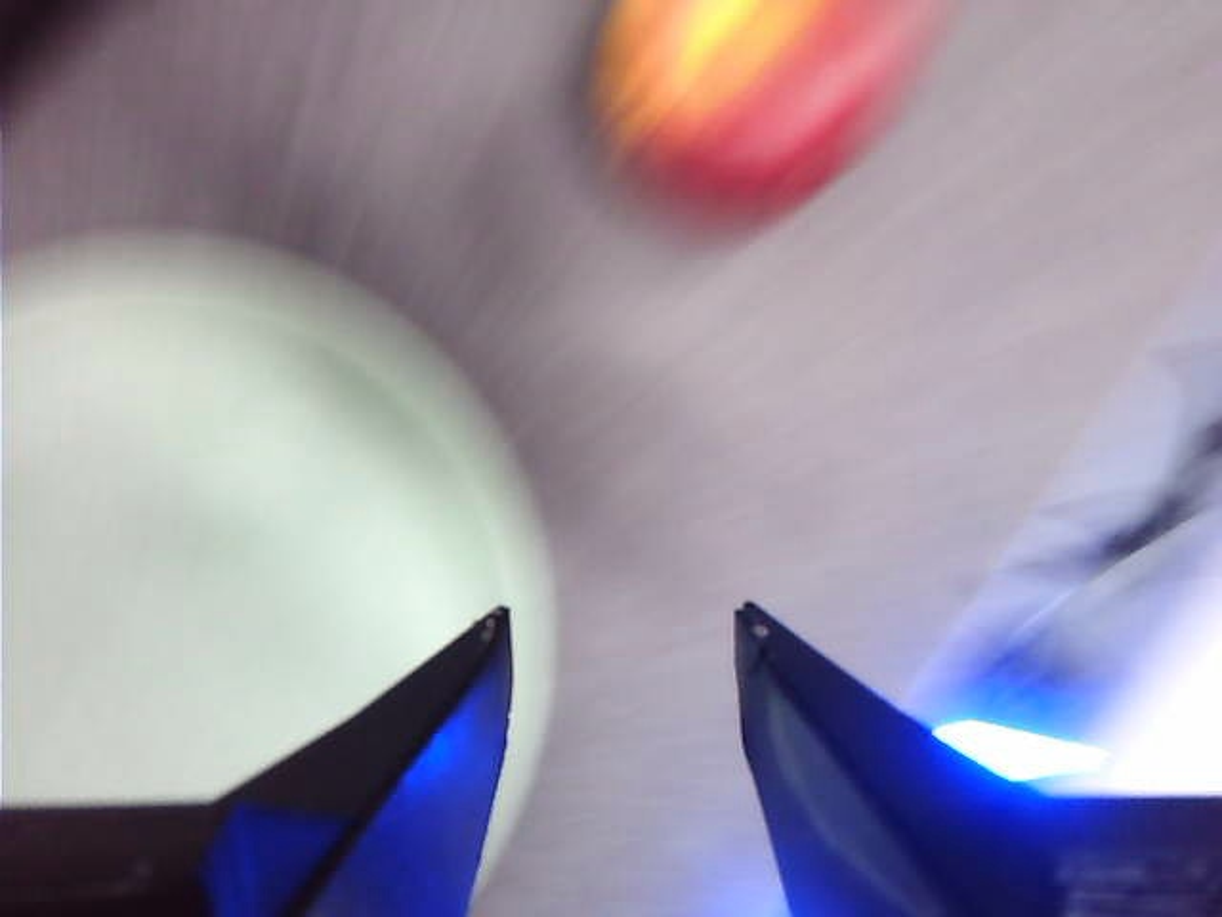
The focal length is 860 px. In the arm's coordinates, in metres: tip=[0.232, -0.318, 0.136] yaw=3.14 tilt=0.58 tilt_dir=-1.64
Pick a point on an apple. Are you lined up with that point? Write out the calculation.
Apple: at (755, 98)
Spot straight below the gripper: (609, 646)
Gap right in the image ≈ 0.036 m
Gap up in the image ≈ 0.131 m
Image right, in the arm's axes = (cos(yaw), sin(yaw)) = (cos(3.14), sin(3.14)) = (-1.000, 0.002)
Image up, in the arm's axes = (-sin(yaw), cos(yaw)) = (-0.002, -1.000)
Move = gap right × image right + gap up × image up = 0.036 × (-1.000, 0.002) + 0.131 × (-0.002, -1.000) = (-0.036, -0.131) m
Goal = tip + move = (0.232, -0.318) + (-0.036, -0.131) = (0.196, -0.449) m
Distance to move = √((-0.036)² + (-0.131)²) = 0.136 m
Lined up (within 0.02 m)? 0.136 ≥ 0.02, so no
